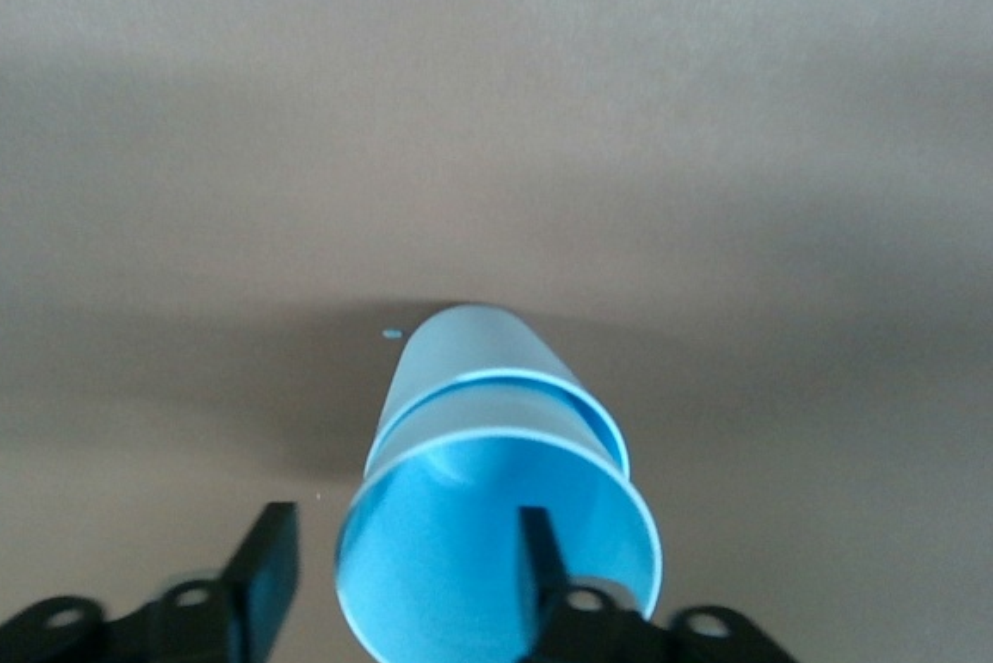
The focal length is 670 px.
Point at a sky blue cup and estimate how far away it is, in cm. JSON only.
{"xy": [489, 431], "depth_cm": 14.5}
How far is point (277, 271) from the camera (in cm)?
24.8
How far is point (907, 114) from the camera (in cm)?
23.8
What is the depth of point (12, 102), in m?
0.224
